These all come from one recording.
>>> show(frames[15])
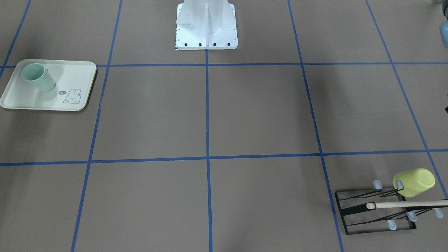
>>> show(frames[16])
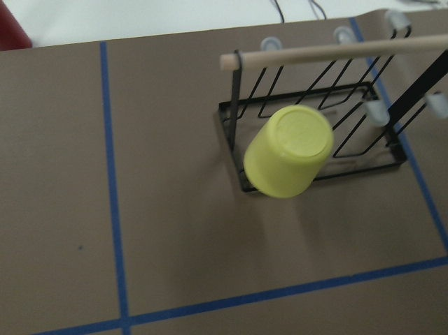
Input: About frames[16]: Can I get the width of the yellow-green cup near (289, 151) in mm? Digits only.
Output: 64
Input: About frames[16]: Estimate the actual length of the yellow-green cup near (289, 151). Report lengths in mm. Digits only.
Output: 97
